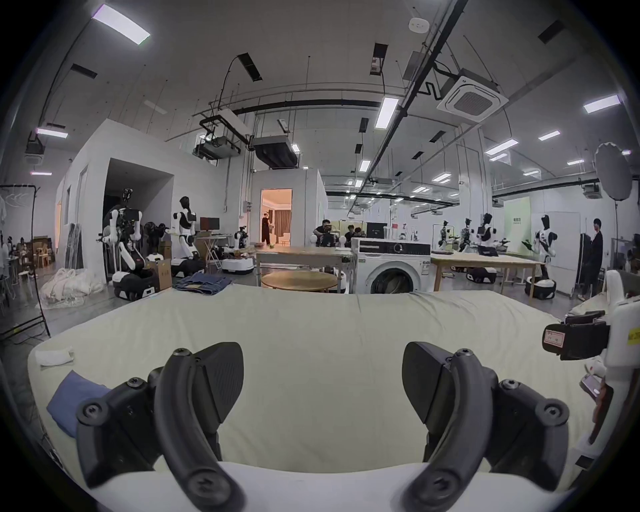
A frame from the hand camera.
> How far is the surface at (321,390) to the surface at (380,254) in feet?
roughly 3.7 feet
> Depth reading at the surface at (444,236) in feet?
18.4 feet or so.
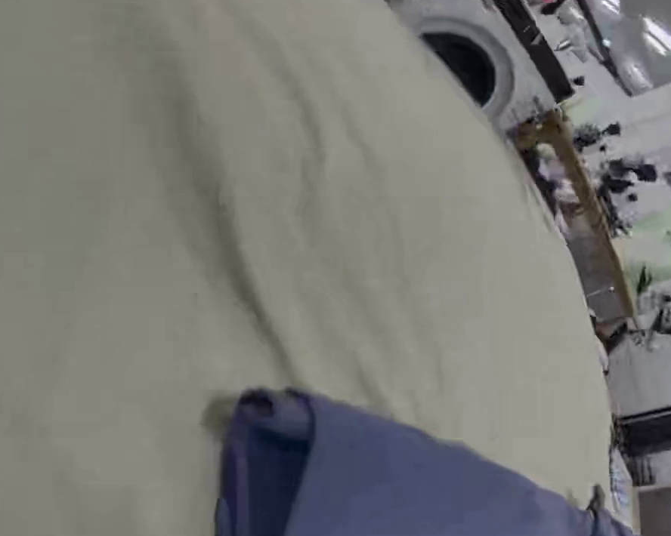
> How far is the surface at (316,133) to the surface at (3,65) in feet?
roughly 0.6 feet
> Depth reading at the surface at (3,65) in feet?
0.4 feet or so.
